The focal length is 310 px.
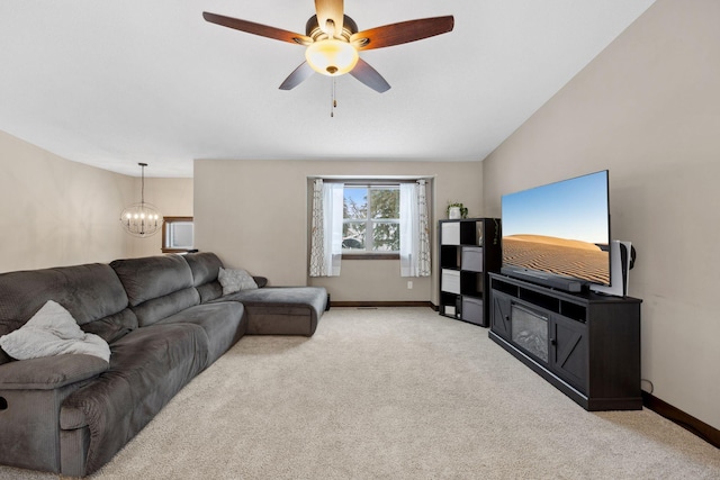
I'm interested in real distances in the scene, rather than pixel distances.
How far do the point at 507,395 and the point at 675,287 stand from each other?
1292 mm

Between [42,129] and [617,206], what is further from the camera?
[42,129]

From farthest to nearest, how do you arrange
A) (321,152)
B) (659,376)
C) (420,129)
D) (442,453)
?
(321,152), (420,129), (659,376), (442,453)

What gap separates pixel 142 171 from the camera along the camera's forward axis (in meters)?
6.07

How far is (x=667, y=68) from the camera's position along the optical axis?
1.98 metres

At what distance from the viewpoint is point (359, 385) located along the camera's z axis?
2.47 meters

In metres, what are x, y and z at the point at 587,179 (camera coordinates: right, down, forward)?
(1.69, -0.45, 2.29)

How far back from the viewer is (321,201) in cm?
516

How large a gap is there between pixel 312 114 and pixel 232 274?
2.56 meters

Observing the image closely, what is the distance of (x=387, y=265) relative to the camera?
5.29 metres

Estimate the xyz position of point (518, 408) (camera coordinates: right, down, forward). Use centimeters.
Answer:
(109, 116, 213)

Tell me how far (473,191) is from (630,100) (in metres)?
2.75

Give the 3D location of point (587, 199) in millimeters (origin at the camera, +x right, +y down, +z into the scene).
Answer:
(1687, -300, 2287)

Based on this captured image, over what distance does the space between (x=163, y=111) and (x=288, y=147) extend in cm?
154

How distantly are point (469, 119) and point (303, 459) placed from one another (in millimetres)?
3545

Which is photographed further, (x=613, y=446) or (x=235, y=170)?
(x=235, y=170)

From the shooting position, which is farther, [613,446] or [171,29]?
[171,29]

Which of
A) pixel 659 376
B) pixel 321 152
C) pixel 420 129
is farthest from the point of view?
pixel 321 152

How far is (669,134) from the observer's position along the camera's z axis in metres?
1.98

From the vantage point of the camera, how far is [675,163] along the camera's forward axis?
195 cm

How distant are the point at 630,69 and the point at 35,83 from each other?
4.90m

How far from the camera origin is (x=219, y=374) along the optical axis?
262cm

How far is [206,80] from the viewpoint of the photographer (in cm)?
275
